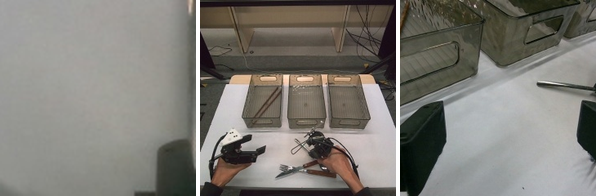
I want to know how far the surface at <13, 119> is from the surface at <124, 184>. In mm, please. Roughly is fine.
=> They're about 41 mm apart.
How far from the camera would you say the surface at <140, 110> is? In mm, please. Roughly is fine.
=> I'd say 116 mm.
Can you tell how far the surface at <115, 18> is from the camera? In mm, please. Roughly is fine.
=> I'd say 124 mm.
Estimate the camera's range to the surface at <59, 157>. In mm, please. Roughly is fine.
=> Depth: 120 mm.
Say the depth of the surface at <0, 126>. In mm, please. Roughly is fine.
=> Close to 127 mm.
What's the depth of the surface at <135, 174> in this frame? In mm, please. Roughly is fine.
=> 113 mm from the camera.
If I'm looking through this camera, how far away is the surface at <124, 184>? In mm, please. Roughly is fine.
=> 113 mm, roughly.
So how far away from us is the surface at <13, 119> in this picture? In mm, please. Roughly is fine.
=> The camera is 127 mm from the surface at <13, 119>.
